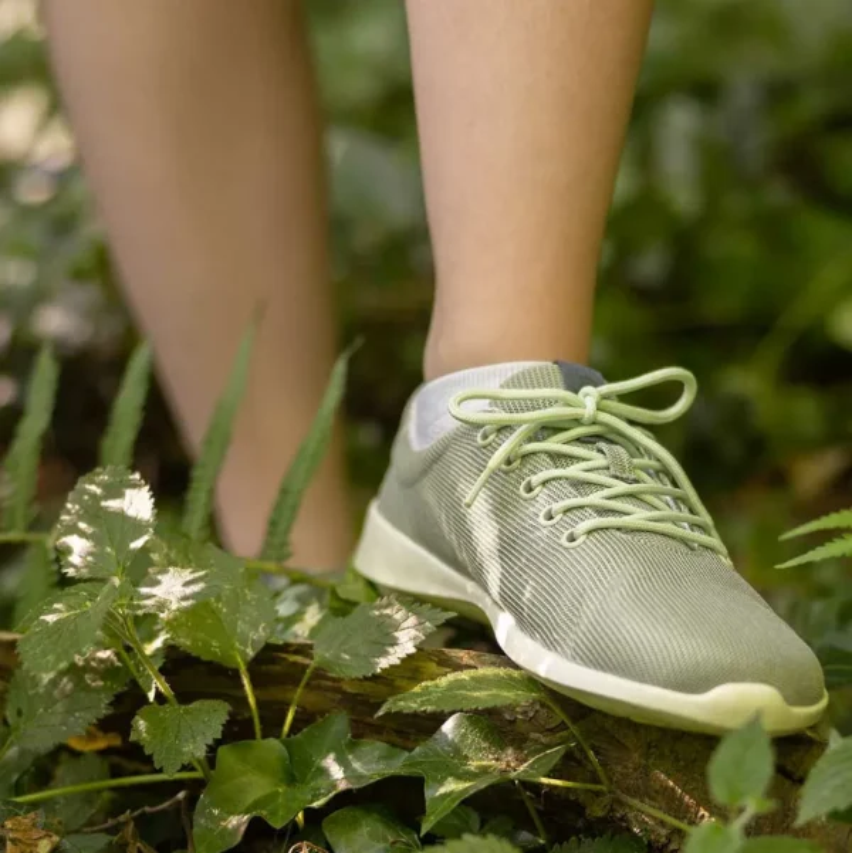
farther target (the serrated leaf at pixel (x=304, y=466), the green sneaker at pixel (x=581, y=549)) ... the serrated leaf
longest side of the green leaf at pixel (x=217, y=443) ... 12 cm
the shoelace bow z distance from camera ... 70 cm
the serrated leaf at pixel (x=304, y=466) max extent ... 11 cm
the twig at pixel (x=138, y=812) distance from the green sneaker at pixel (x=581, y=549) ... 21 cm
